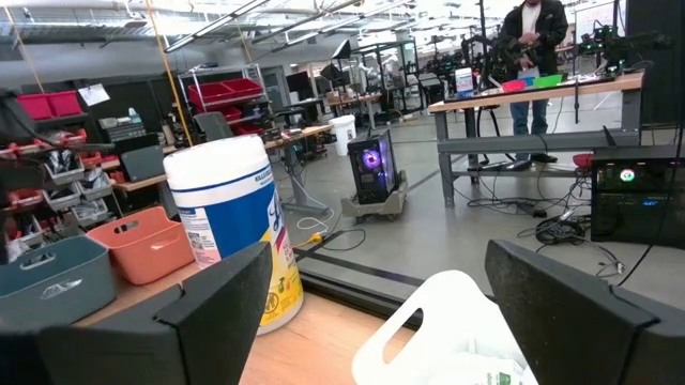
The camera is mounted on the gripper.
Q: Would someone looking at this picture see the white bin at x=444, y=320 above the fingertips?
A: Nope
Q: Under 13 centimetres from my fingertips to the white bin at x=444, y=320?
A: Nope
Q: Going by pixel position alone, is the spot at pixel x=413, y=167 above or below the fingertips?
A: Above
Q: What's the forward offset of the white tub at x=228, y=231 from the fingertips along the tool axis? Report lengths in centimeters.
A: 20.5 centimetres
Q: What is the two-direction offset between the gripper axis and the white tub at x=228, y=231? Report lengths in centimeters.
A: Left: 12.3 centimetres; down: 9.6 centimetres
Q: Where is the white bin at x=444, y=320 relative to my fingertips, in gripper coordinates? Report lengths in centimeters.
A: Right: 7.8 centimetres; down: 15.6 centimetres; forward: 15.0 centimetres
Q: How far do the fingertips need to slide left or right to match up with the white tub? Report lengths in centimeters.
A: Left: 12.3 centimetres
